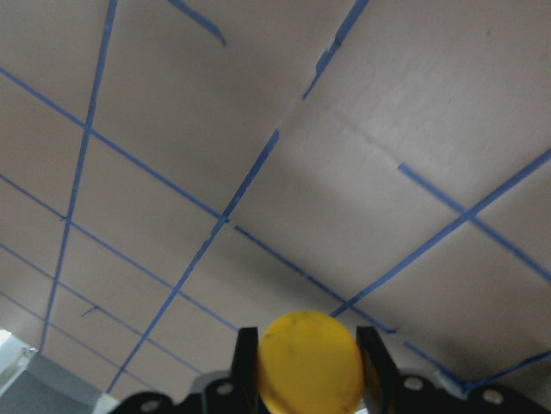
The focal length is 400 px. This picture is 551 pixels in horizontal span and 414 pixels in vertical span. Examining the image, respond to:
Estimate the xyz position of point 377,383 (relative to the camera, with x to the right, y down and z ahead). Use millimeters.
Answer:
(30, 56, 124)

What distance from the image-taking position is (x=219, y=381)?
11.3 centimetres

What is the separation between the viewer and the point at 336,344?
0.145 metres

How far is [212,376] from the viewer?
0.388 ft

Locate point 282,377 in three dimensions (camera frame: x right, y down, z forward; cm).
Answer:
(0.1, 5.9, 13.5)

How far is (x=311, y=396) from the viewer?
0.431 feet

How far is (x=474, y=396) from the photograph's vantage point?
0.105 metres

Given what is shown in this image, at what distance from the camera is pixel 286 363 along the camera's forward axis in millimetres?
138

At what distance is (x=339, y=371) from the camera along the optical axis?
0.456ft

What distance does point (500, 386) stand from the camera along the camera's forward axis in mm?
108

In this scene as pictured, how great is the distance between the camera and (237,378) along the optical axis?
11.8 centimetres

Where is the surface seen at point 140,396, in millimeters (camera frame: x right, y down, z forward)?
(-37, 51, 106)
